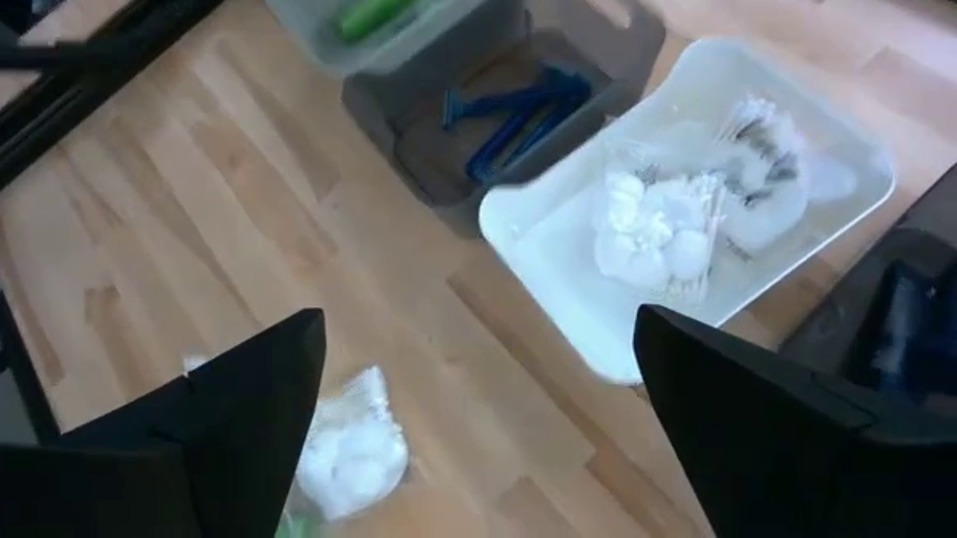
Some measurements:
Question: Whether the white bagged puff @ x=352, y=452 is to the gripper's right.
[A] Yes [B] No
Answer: [B]

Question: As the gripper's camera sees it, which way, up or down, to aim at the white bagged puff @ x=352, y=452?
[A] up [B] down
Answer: [B]

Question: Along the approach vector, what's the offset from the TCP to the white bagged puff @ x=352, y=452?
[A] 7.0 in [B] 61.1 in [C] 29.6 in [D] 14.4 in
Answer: [A]

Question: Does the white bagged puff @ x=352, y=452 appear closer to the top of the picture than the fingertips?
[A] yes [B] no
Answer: [B]

